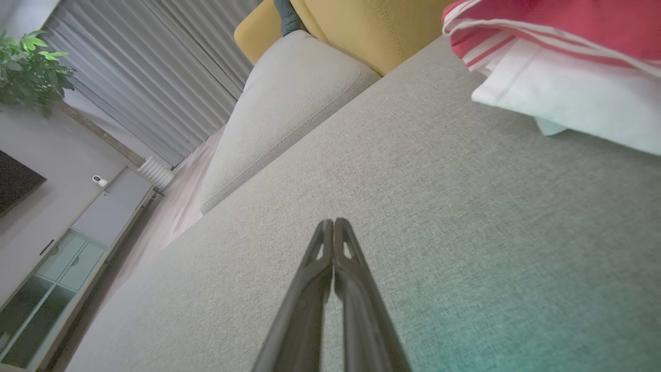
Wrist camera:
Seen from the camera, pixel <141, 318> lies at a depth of 31.5 cm.
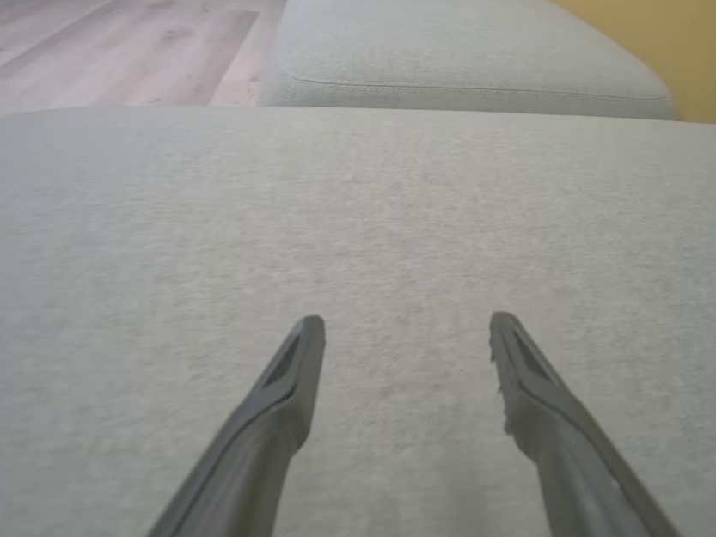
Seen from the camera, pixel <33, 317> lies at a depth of 17.1 cm.
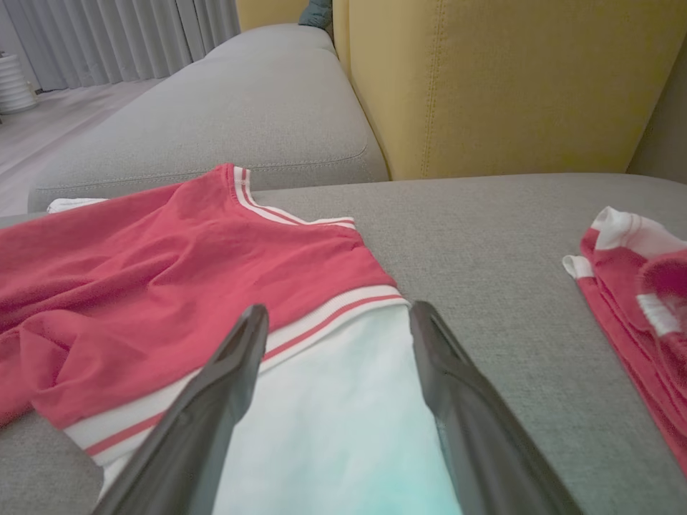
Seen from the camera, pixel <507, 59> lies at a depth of 39.3 cm.
